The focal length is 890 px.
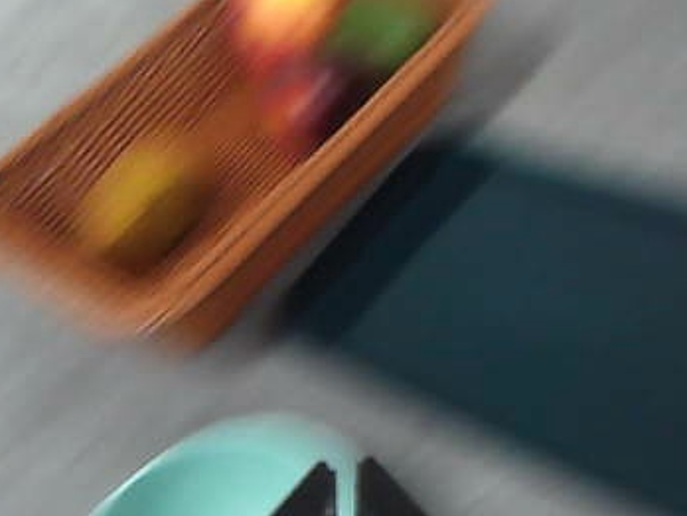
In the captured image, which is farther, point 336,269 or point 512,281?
point 336,269

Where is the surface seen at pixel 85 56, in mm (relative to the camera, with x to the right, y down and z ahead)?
(-207, -162, 718)

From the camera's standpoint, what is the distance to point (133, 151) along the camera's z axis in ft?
1.864

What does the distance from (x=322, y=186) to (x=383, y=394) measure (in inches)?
4.64

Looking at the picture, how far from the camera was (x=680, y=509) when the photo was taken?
345 millimetres

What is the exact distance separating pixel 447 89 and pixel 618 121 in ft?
0.337

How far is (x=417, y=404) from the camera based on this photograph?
41.1 cm

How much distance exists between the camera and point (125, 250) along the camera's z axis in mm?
484

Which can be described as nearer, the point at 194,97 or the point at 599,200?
the point at 599,200

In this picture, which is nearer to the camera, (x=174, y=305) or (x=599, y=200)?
(x=174, y=305)

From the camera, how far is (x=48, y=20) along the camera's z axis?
777 millimetres

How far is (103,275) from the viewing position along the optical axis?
51.4 cm

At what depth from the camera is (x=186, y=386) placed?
1.490 ft

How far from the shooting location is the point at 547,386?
39.8cm

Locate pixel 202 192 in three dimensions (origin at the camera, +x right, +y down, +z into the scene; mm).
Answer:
(-84, -39, 533)

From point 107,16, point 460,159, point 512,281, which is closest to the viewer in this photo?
point 512,281

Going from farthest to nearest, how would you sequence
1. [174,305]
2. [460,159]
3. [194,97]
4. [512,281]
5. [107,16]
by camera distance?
[107,16] → [194,97] → [460,159] → [512,281] → [174,305]

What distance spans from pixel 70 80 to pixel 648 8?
1.400 ft

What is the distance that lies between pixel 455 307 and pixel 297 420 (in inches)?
3.80

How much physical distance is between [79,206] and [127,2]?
0.283 meters

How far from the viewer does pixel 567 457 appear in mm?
371

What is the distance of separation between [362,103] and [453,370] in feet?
0.562

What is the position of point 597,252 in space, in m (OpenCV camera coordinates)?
(0.127, -0.003, 0.447)
